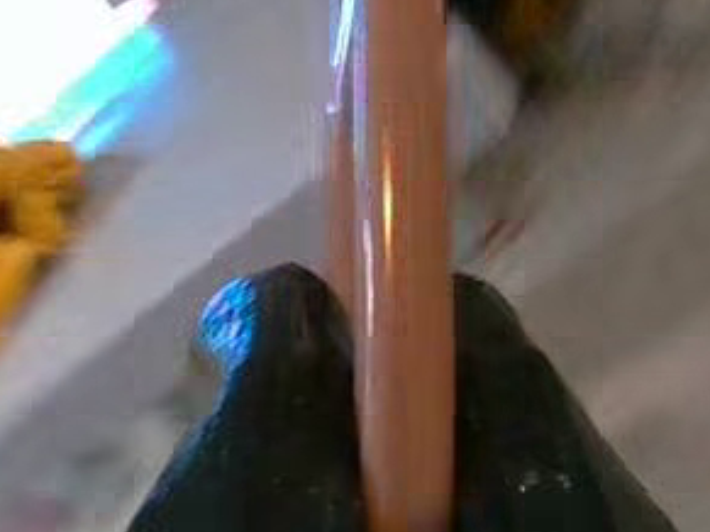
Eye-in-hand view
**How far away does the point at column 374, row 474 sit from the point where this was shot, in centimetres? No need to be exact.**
roughly 6 cm

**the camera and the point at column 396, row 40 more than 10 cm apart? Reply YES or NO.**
NO

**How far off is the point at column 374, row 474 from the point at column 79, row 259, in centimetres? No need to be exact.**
roughly 49 cm

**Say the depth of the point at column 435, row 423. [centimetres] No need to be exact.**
roughly 7 cm

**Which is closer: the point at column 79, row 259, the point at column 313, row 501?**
the point at column 313, row 501

